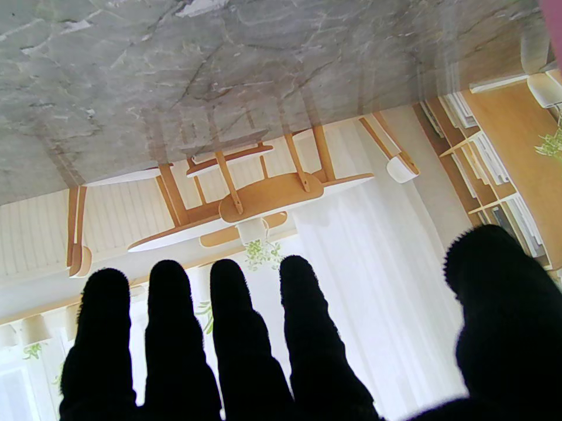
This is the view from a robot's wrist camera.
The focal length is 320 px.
Distance from pixel (27,311) to pixel (410,133)?
1: 68.1 cm
2: 108.8 cm
Answer: 1: 68.1 cm
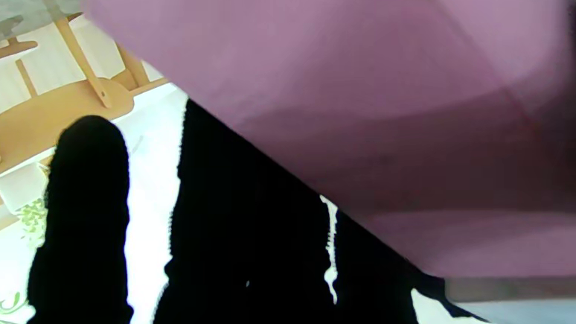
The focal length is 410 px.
Distance from pixel (37,182) to pixel (21,241)?
1: 5.9 cm
2: 4.1 cm
Answer: 1: 5.9 cm
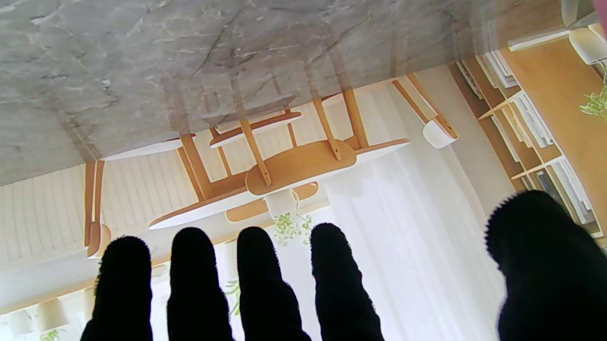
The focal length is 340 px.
Distance from pixel (430,224) to pixel (68,237)?
1: 6.9 cm
2: 13.6 cm
3: 26.7 cm
4: 52.4 cm
Answer: 4: 52.4 cm
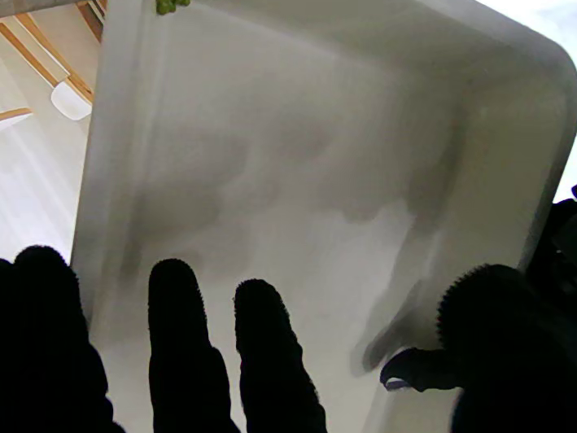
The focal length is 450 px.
Distance from pixel (500,124) to pixel (496,229)?
1: 3.2 cm
2: 5.7 cm
Answer: 2: 5.7 cm
